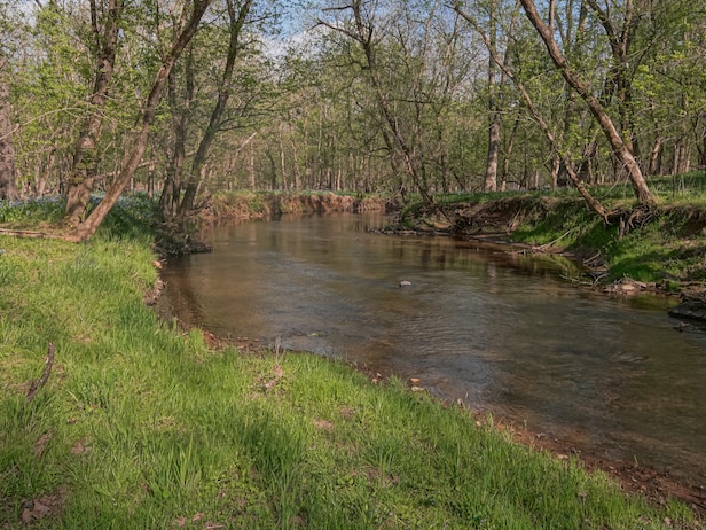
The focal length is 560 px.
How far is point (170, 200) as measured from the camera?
21081mm

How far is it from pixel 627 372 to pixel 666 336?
6.83 feet

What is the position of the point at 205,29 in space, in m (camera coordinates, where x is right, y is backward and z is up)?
(-4.93, -17.79, 7.95)

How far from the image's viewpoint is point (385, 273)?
15.7m

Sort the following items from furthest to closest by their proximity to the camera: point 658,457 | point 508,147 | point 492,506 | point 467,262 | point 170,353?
point 508,147 > point 467,262 > point 170,353 > point 658,457 > point 492,506

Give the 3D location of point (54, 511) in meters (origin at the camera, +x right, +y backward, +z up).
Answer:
(-1.77, -3.49, -1.42)

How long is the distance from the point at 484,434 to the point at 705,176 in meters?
17.0

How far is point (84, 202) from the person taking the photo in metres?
13.2

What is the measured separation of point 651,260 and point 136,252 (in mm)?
12411

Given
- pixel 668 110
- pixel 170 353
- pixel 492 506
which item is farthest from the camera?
pixel 668 110

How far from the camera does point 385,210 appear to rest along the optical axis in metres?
48.5

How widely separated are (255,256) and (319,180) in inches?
1973

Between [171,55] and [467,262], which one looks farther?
[467,262]

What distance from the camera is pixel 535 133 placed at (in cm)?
3101

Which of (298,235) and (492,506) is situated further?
(298,235)

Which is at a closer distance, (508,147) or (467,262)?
(467,262)

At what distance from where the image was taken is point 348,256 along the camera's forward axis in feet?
63.3

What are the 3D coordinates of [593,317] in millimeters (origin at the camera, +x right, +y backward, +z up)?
(4396, -10462, -874)

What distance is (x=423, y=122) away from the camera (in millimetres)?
33267

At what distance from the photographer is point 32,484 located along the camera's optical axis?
12.0ft

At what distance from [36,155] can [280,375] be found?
18500 millimetres

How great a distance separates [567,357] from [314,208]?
4142 centimetres

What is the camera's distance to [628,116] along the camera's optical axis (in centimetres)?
1364
